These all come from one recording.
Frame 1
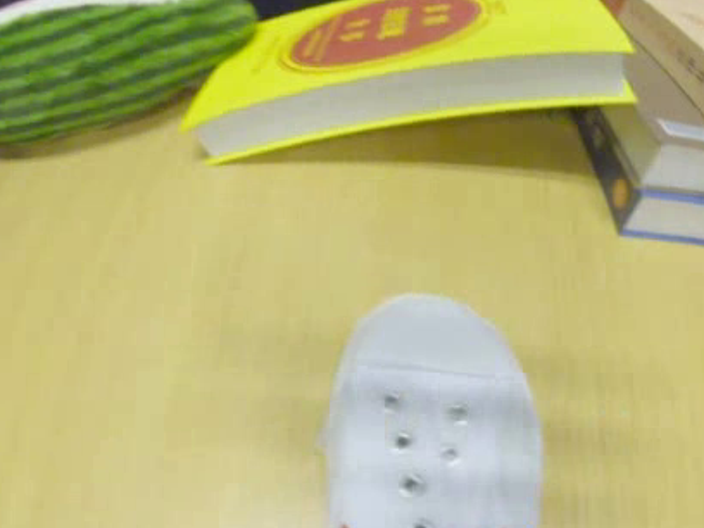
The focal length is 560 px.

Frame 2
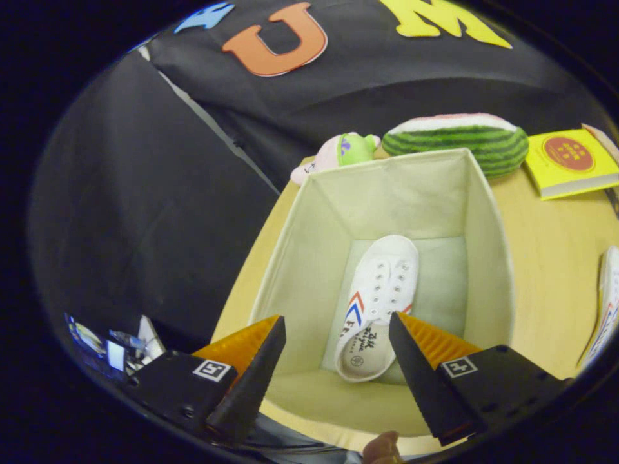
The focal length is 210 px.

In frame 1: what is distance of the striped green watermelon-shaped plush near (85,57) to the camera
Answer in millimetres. 326 millimetres
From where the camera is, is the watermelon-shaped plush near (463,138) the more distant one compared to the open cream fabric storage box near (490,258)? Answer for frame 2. yes
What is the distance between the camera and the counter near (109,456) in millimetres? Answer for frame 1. 219 millimetres
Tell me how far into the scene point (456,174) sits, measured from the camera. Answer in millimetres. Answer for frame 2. 171 millimetres
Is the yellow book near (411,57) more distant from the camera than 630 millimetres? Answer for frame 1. no
